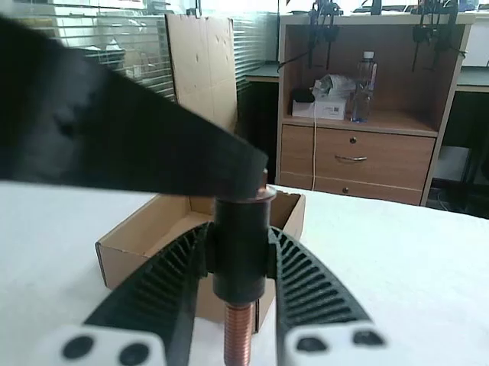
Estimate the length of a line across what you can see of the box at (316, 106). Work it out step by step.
Actual size ~ 25.9 cm
Edges: (292, 105), (345, 108)
Apparent size = sqrt((345 - 292)**2 + (108 - 105)**2) = 53 px
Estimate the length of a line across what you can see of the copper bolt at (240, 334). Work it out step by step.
Actual size ~ 1.1 cm
Edges: (224, 334), (250, 335)
Apparent size = sqrt((250 - 224)**2 + (335 - 334)**2) = 26 px
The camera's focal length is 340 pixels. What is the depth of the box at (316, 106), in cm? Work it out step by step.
Depth = focal length * actual size / apparent size = 340 * 25.9 / 53 = 166.2 cm
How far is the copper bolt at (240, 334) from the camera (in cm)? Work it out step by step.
Depth = focal length * actual size / apparent size = 340 * 1.1 / 26 = 14.4 cm
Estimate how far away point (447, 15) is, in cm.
128.1
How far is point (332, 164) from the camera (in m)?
1.691
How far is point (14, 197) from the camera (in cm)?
47.4
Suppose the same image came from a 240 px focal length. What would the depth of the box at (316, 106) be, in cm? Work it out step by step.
Depth = focal length * actual size / apparent size = 240 * 25.9 / 53 = 117.3 cm
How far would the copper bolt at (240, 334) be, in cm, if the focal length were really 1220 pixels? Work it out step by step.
Depth = focal length * actual size / apparent size = 1220 * 1.1 / 26 = 51.6 cm
